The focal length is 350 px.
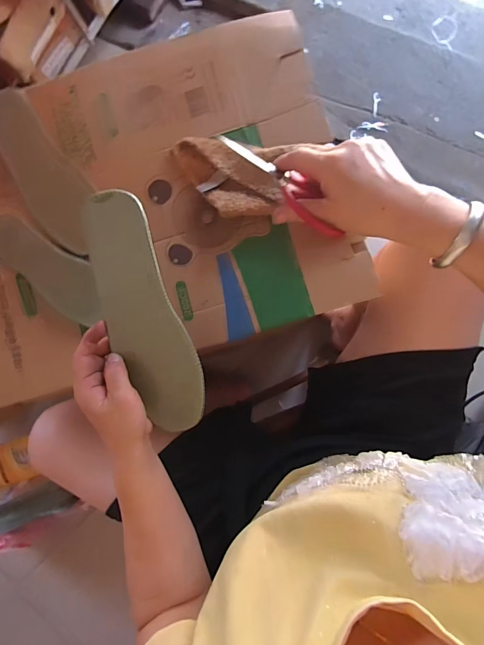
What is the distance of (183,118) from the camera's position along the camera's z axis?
475 millimetres

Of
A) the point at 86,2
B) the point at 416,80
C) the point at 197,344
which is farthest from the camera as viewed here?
the point at 416,80

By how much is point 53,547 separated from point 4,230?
2.774ft

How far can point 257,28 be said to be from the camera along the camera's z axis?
0.462 metres

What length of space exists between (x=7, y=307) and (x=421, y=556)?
516 millimetres

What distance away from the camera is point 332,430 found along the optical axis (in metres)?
0.517

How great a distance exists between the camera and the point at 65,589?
36.40 inches

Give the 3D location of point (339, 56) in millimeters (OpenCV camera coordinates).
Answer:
(273, -744, 992)

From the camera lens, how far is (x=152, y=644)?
29.3 centimetres

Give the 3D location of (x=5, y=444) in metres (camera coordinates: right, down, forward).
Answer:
(-0.582, 0.300, 0.871)

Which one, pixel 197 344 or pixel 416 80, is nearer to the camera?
pixel 197 344

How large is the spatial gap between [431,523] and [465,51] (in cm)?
152.6

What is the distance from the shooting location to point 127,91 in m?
0.479

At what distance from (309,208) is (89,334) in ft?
0.825

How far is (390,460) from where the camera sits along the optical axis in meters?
0.320

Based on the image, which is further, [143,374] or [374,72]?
[374,72]

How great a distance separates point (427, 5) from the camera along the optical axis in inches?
46.64

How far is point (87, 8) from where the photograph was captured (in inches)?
32.36

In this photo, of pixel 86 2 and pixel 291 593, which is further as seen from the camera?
pixel 86 2

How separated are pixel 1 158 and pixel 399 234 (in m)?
0.515

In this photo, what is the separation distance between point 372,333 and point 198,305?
0.256 metres

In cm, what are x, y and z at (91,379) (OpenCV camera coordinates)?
(-15.3, 5.8, 36.0)

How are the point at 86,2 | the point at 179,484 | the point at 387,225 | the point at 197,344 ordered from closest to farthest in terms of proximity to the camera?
the point at 387,225, the point at 197,344, the point at 179,484, the point at 86,2
